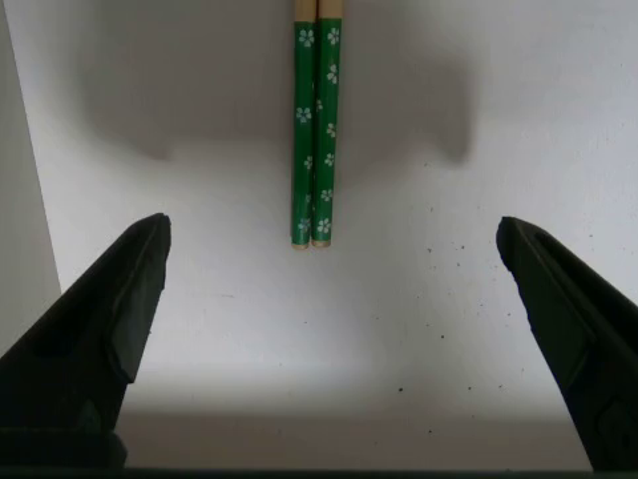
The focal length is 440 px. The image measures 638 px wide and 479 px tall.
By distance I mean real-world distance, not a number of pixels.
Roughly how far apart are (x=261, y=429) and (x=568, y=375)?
0.150 metres

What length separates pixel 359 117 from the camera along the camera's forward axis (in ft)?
0.483

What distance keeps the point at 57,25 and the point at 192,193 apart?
0.066 metres

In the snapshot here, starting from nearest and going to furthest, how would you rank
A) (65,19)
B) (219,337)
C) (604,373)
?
1. (604,373)
2. (65,19)
3. (219,337)

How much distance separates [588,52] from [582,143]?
3.0 cm

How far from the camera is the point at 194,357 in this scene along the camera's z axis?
185 millimetres

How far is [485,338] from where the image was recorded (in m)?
0.188

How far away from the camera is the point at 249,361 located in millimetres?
187

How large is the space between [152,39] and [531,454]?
247mm

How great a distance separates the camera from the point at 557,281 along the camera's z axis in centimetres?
9.8

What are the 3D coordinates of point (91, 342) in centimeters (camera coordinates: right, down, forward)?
(-4.2, 1.9, 7.8)

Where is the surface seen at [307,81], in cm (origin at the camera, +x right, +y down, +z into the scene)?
(-0.4, -4.9, 13.5)

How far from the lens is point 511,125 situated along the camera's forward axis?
5.93 inches

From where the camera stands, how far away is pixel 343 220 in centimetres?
16.3

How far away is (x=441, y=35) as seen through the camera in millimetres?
137

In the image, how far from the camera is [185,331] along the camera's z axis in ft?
0.589

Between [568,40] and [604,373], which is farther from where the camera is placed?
[568,40]

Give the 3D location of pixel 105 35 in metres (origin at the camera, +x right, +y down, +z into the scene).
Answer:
(-0.067, -0.064, 0.134)

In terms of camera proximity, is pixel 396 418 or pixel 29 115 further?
pixel 396 418

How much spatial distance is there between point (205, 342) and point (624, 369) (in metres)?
0.148

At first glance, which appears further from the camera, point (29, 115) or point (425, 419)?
point (425, 419)

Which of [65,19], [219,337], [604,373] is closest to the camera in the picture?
[604,373]

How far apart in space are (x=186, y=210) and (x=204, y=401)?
0.301 feet
